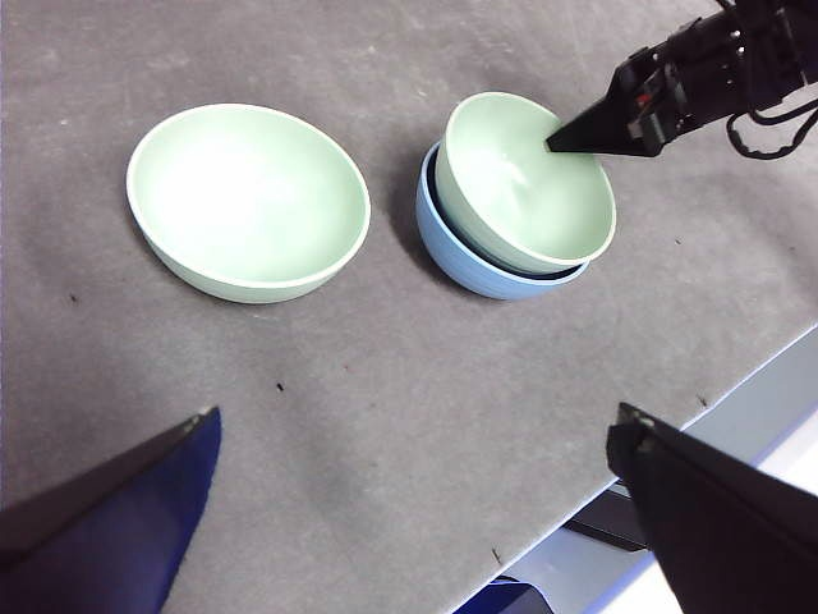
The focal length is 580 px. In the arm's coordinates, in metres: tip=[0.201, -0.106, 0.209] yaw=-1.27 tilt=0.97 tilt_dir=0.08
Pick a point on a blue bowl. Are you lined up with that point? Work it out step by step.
Blue bowl: pixel (473, 271)
Where the gripper would land, going straight down: (296, 575)
Error right in the picture: about 0.091 m
Error up in the picture: about 0.182 m
Picture right, in the arm's axes = (cos(yaw), sin(yaw)) = (cos(-1.27), sin(-1.27)) = (0.296, -0.955)
Picture up, in the arm's axes = (-sin(yaw), cos(yaw)) = (0.955, 0.296)
Move = error right * picture right + error up * picture up = 0.091 * (0.296, -0.955) + 0.182 * (0.955, 0.296) = (0.201, -0.033) m
New position = tip + move = (0.201, -0.106) + (0.201, -0.033) = (0.402, -0.139) m
Distance to move = sqrt(0.201^2 + (-0.033)^2) = 0.204 m
Lined up (within 0.02 m)? 0.204 >= 0.02, so no
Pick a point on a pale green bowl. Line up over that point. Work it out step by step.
Pale green bowl: pixel (251, 204)
Where the gripper would land, going straight down: (296, 575)
Error right in the picture: about -0.058 m
Error up in the picture: about 0.229 m
Picture right, in the arm's axes = (cos(yaw), sin(yaw)) = (cos(-1.27), sin(-1.27)) = (0.296, -0.955)
Picture up, in the arm's axes = (-sin(yaw), cos(yaw)) = (0.955, 0.296)
Move = error right * picture right + error up * picture up = -0.058 * (0.296, -0.955) + 0.229 * (0.955, 0.296) = (0.202, 0.123) m
New position = tip + move = (0.201, -0.106) + (0.202, 0.123) = (0.403, 0.017) m
Distance to move = sqrt(0.202^2 + 0.123^2) = 0.237 m
Lined up before the move (within 0.02 m)? 0.237 >= 0.02, so no
